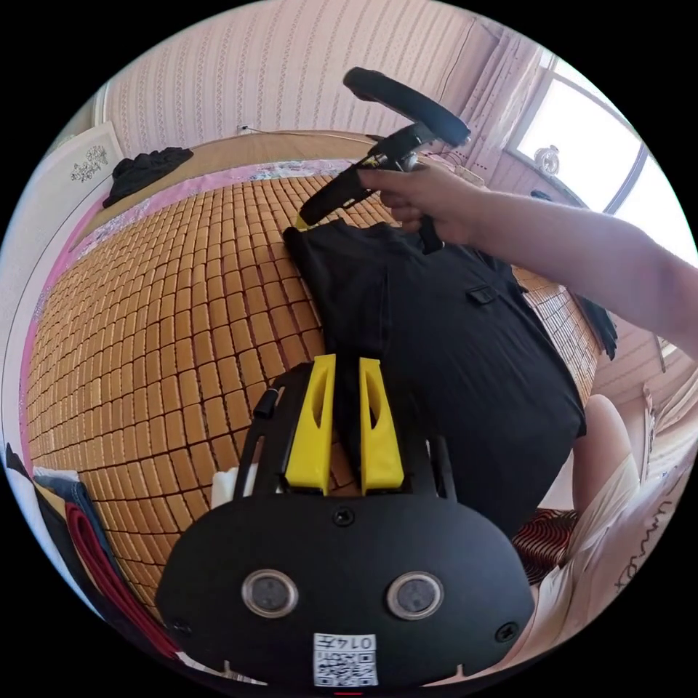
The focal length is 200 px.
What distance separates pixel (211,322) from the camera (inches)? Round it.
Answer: 9 in
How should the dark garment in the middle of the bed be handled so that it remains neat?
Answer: It should be gripped gently by its edges and laid flat so that the fabric does not crease.
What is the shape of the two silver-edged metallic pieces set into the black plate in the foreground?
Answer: Round
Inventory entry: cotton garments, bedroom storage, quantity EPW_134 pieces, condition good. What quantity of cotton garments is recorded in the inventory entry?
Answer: The recorded quantity is EPW_134 pieces.
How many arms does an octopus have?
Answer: An octopus has eight arms.
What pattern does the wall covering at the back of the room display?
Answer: The wall covering displays vertical stripes.
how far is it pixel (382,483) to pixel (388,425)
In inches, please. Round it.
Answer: 1 in
